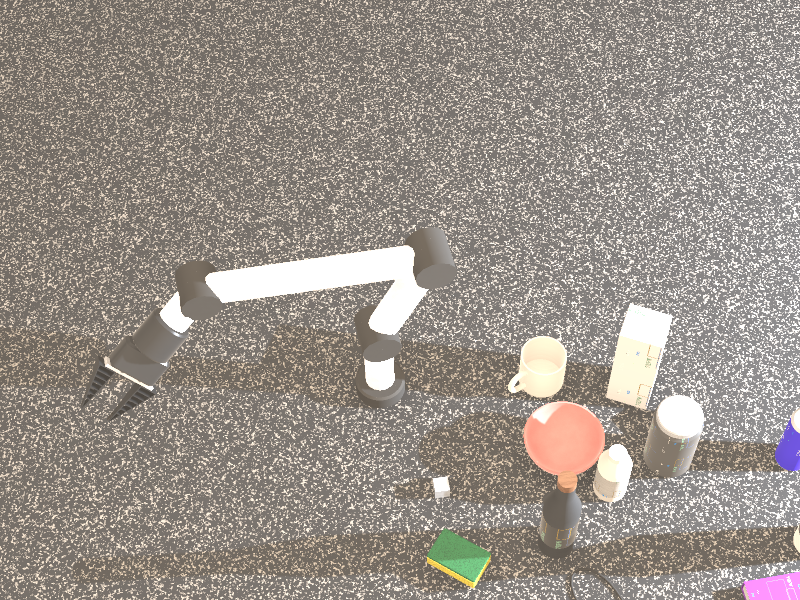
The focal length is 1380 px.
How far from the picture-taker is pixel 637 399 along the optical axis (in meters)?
2.394

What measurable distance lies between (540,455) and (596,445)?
0.318 feet

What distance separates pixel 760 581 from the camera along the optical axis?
7.234 feet

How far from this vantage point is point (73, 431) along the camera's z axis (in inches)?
94.79

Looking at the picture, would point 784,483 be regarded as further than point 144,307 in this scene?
No

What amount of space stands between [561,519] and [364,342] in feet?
1.412

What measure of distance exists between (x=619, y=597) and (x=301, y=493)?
555 millimetres

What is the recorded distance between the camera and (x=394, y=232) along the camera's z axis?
2637 millimetres

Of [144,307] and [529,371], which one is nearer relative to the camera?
[529,371]

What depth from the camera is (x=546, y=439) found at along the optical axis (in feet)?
7.799

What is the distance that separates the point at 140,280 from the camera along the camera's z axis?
2.585 meters

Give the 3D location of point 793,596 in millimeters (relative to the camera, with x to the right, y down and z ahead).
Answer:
(627, 472, 2190)

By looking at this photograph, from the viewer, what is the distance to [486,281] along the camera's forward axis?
8.432 ft

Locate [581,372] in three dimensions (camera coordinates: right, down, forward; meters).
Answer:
(0.324, 0.130, 2.457)

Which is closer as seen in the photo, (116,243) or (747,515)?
(747,515)

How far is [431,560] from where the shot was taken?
2.240 meters

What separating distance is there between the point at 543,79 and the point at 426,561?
1095 mm

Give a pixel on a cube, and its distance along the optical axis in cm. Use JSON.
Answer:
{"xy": [441, 487], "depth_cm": 230.7}
